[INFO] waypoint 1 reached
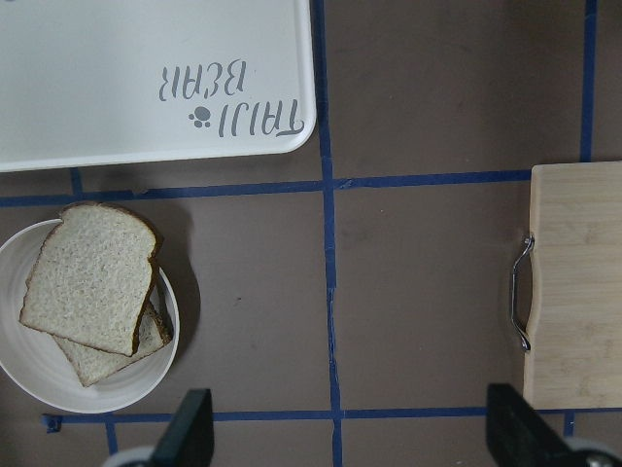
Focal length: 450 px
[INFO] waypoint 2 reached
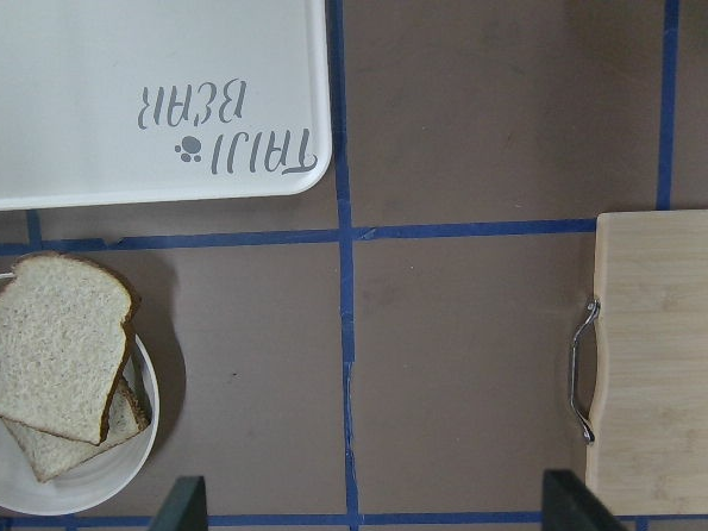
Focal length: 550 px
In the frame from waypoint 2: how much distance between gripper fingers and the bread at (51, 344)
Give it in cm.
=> About 32.6 cm.
